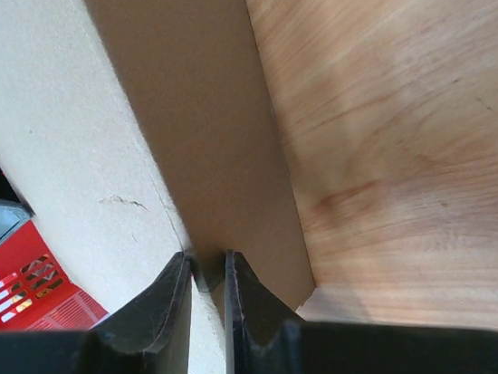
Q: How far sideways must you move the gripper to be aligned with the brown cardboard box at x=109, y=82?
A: Centering the tool tip on the brown cardboard box at x=109, y=82 calls for a sideways translation of 0.023 m to the left.
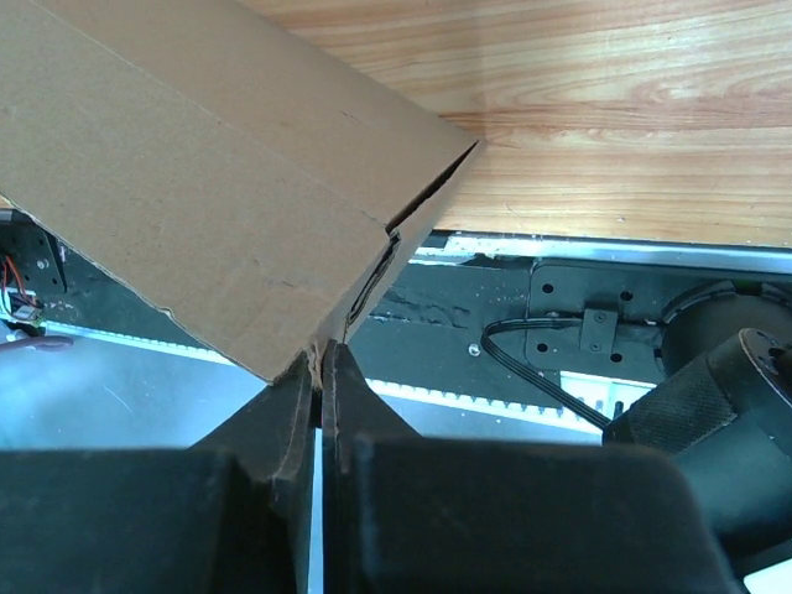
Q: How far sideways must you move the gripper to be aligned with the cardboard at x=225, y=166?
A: Centering the tool tip on the cardboard at x=225, y=166 calls for a sideways translation of 0.022 m to the left.
